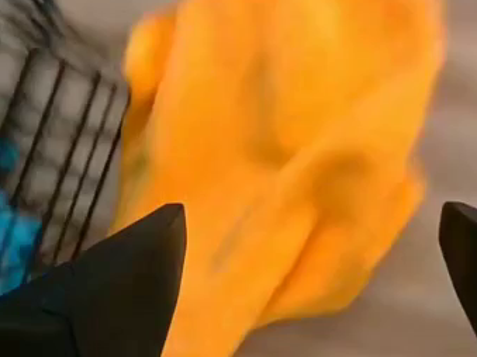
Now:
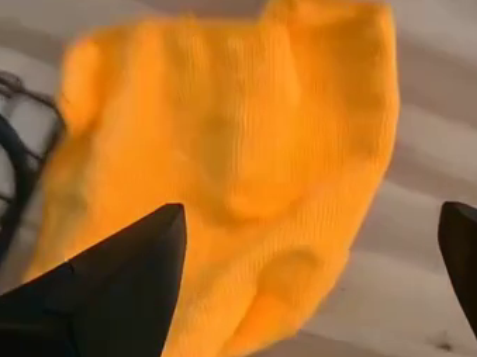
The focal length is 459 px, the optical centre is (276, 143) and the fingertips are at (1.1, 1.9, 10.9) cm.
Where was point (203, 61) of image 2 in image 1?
[242, 18]
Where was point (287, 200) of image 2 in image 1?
[332, 123]
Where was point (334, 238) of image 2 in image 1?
[385, 149]
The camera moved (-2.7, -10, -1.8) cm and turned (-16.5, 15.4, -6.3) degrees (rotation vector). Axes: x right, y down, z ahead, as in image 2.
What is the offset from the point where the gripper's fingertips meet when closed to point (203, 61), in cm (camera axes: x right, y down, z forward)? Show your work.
Same point in image 1: (242, 18)
Lens distortion: small
With the camera's turn undone = (242, 18) rotated by (16.5, -15.4, 6.3) degrees = (123, -166)
Disparity in y = -166 − 61 = -227 px
Pixels from centre = -166 − 143 = -309 px
Depth = (focal length × move down − pixels from centre × move ahead) ÷ disparity = (459 × (-10) − (-309) × (-1.8)) ÷ (-227) = (-4590 − 556.2) ÷ (-227) = -5146.2 ÷ (-227) = 22.7 cm
Right of the camera = (x − centre x) × depth ÷ focal length = (203 − 276) × 22.7 ÷ 459 = -3.6 cm
Down from the camera = (y − centre y) × depth ÷ focal length = (61 − 143) × 22.7 ÷ 459 = -4.1 cm
Offset = (right, down, depth) − fingertips = (-3.6, -4.1, 22.7) − (1.1, 1.9, 10.9) = (-4.7, -6.0, 11.8) cm
Between the fingers? no
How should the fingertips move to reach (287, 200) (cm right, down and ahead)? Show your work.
Same point in image 1: (332, 123)
Lens distortion: small
With the camera's turn undone = (332, 123) rotated by (16.5, -15.4, 6.3) degrees = (217, -16)
Disparity in y = -16 − 200 = -216 px
Pixels from centre = -16 − 143 = -159 px
Depth = (focal length × move down − pixels from centre × move ahead) ÷ disparity = (459 × (-10) − (-159) × (-1.8)) ÷ (-216) = (-4590 − 286.2) ÷ (-216) = -4876.2 ÷ (-216) = 22.6 cm
Right of the camera = (x − centre x) × depth ÷ focal length = (287 − 276) × 22.6 ÷ 459 = 0.5 cm
Down from the camera = (y − centre y) × depth ÷ focal length = (200 − 143) × 22.6 ÷ 459 = 2.8 cm
Offset = (right, down, depth) − fingertips = (0.5, 2.8, 22.6) − (1.1, 1.9, 10.9) = (-0.6, 0.9, 11.7) cm
Between the fingers? no
